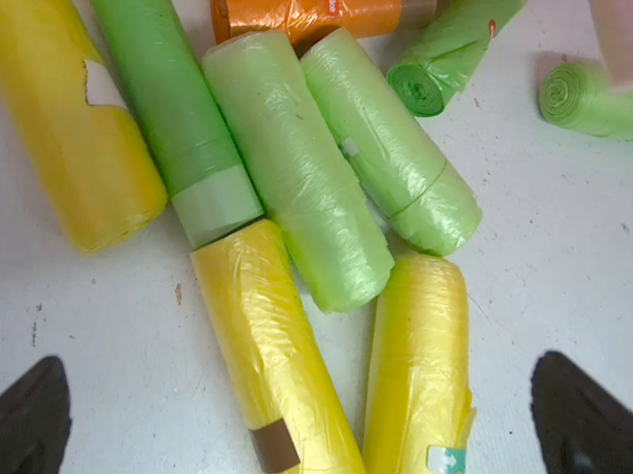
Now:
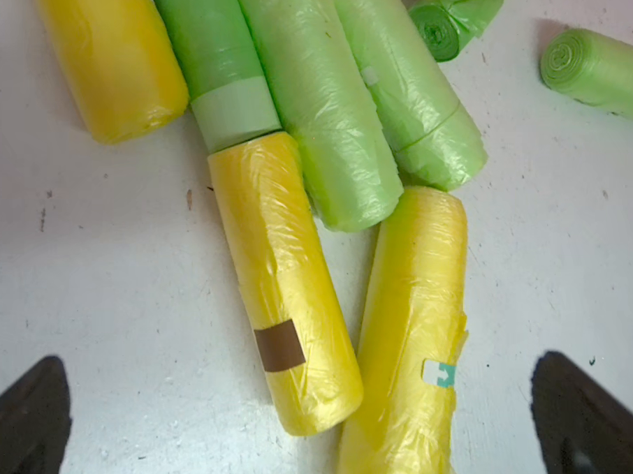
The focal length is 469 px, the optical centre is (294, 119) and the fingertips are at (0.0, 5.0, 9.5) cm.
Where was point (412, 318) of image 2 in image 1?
[412, 401]
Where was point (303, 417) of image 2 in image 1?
out of view
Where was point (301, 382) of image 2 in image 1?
out of view
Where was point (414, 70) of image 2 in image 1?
[395, 137]
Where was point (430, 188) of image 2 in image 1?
[424, 256]
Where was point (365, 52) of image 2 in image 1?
[342, 124]
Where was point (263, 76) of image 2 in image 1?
[240, 164]
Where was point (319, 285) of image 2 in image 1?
[311, 377]
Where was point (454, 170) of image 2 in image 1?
[447, 235]
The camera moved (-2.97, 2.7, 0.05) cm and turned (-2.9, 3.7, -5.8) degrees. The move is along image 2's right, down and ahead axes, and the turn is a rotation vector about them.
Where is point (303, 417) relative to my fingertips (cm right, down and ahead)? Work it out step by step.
In image 1: out of view, so can't triangulate
Estimated depth ≈ 21.3 cm
Right of the camera ≈ 0.4 cm
Down from the camera ≈ 12.7 cm
From the fingertips = (right, down, depth) − fingertips = (0.4, 12.7, 21.3) − (0.0, 5.0, 9.5) = (0.4, 7.7, 11.8) cm
Would closing now pinch that exact spot? no
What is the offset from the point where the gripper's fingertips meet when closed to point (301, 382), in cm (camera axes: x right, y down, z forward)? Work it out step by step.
In image 1: out of view, so can't triangulate
Estimated depth ≈ 21.3 cm
Right of the camera ≈ 0.3 cm
Down from the camera ≈ 11.2 cm
From the fingertips = (right, down, depth) − fingertips = (0.3, 11.2, 21.3) − (0.0, 5.0, 9.5) = (0.3, 6.2, 11.8) cm
Would closing now pinch that exact spot? no
